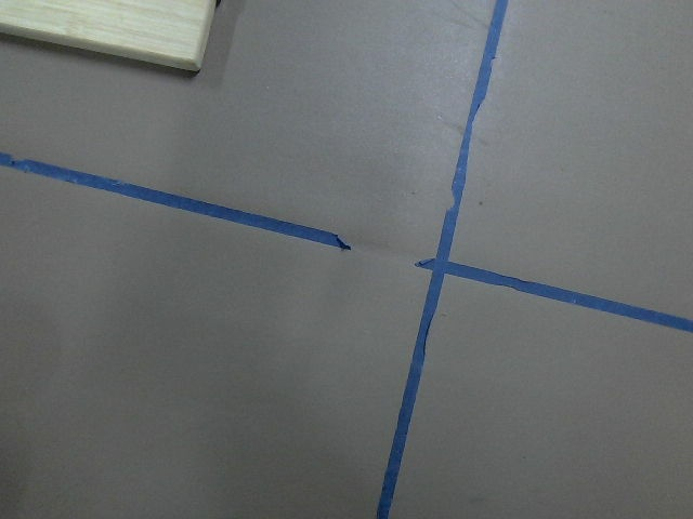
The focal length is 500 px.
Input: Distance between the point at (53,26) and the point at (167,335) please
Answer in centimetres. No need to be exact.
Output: 25 cm
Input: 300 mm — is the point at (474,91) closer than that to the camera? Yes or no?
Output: No
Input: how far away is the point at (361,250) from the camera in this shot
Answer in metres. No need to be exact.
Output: That's 0.40 m.
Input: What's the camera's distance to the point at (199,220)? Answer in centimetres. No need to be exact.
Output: Its depth is about 39 cm.
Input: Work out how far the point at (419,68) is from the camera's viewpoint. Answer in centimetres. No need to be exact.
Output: 41 cm.
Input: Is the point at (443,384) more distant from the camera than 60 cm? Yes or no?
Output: No
